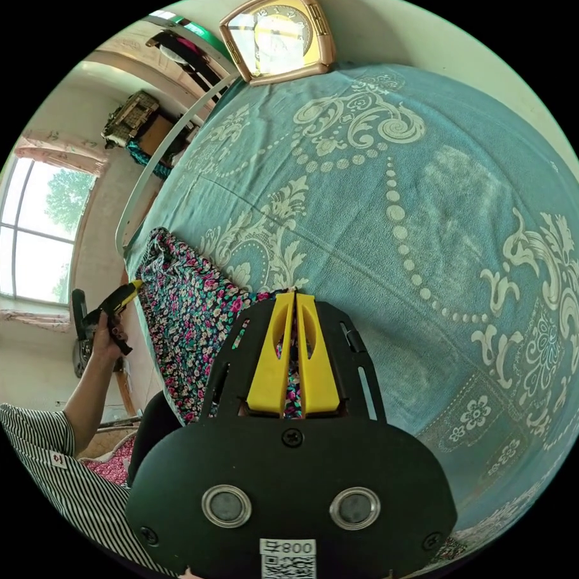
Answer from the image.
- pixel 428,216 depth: 143 millimetres
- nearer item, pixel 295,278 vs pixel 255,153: pixel 295,278
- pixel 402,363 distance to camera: 138 millimetres
